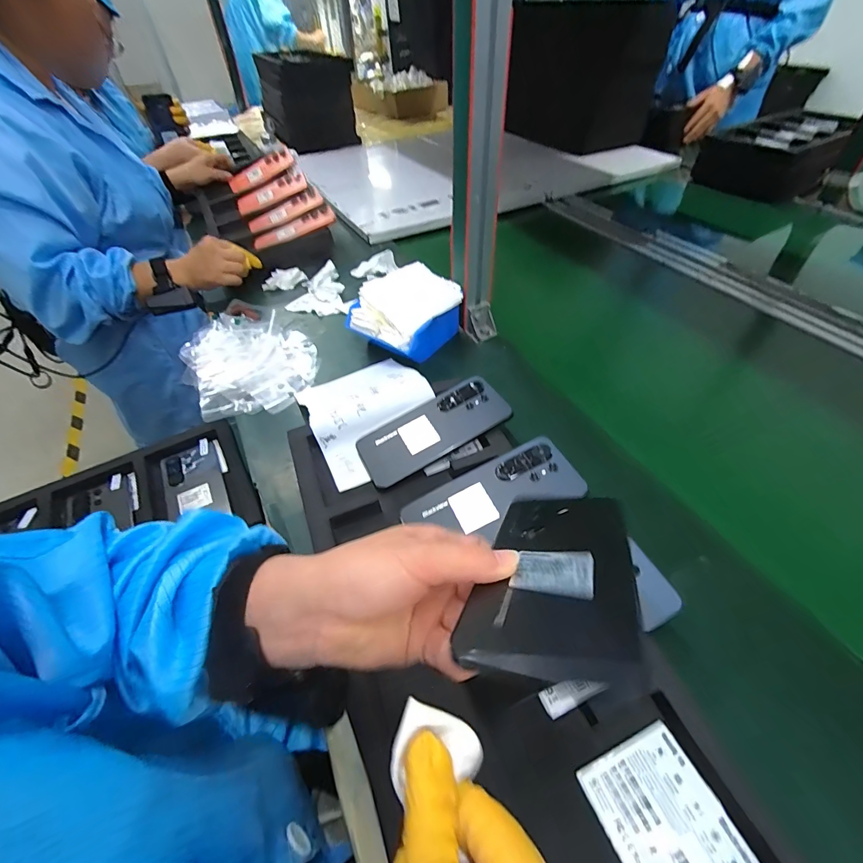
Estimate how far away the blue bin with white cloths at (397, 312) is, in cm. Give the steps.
Opposite edges: (362, 284), (455, 335)
True size parallel to the image plane ≈ 15.3 cm
Size in pixels = sqrt((455 - 362)^2 + (335 - 284)^2) = 106 px
Focal length ≈ 410 px
Depth = focal length * true size / size in pixels = 410 * 15.3 / 106 = 59.2 cm
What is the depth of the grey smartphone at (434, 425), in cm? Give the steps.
Opposite edges: (366, 470), (499, 395)
True size parallel to the image plane ≈ 17.1 cm
Size in pixels = sqrt((499 - 366)^2 + (470 - 395)^2) = 153 px
Depth = focal length * true size / size in pixels = 410 * 17.1 / 153 = 45.8 cm
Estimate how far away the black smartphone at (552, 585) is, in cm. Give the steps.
Opposite edges: (452, 632), (641, 631)
True size parallel to the image plane ≈ 10.4 cm
Size in pixels = sqrt((641 - 452)^2 + (632 - 631)^2) = 189 px
Depth = focal length * true size / size in pixels = 410 * 10.4 / 189 = 22.6 cm
